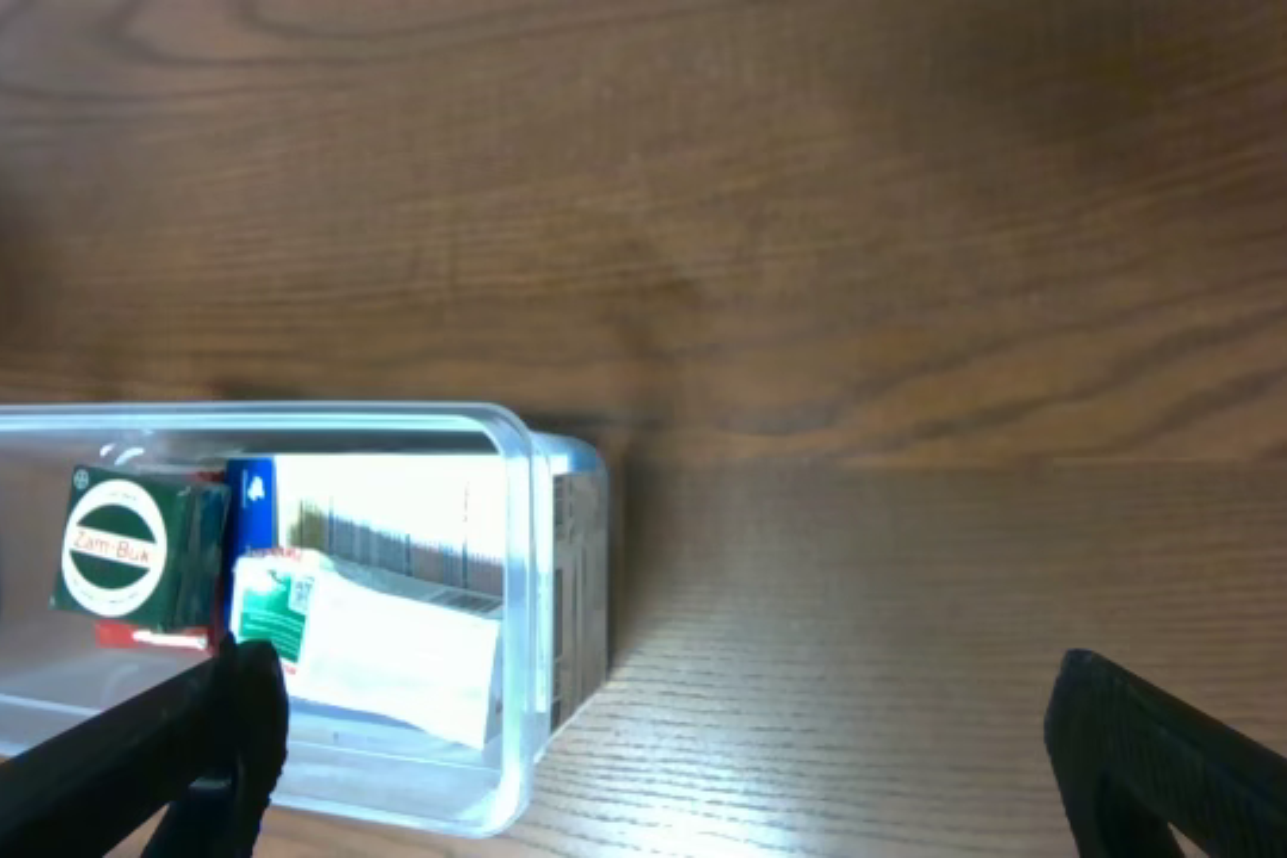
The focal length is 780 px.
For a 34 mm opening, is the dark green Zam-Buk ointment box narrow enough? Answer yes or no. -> no
